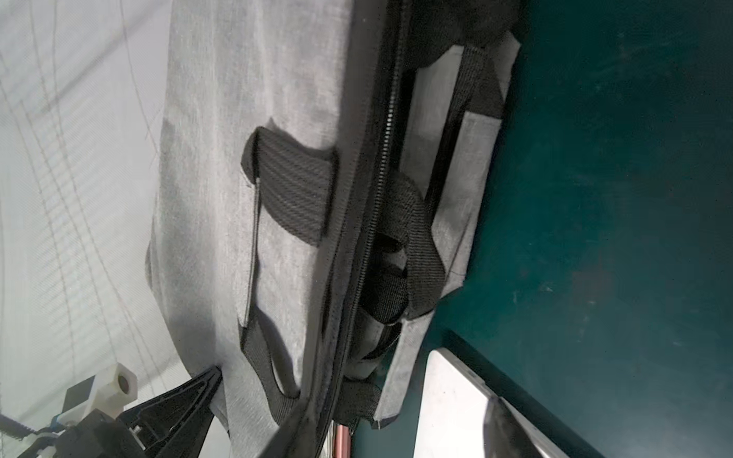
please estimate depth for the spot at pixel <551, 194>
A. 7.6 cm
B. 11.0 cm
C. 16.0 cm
C
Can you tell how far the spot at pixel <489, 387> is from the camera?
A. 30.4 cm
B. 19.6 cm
B
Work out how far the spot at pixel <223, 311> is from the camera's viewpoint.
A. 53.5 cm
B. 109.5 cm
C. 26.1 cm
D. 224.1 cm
C
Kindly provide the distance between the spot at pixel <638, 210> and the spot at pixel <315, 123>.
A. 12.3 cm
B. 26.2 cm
A
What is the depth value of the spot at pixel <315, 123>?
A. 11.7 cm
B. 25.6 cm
A
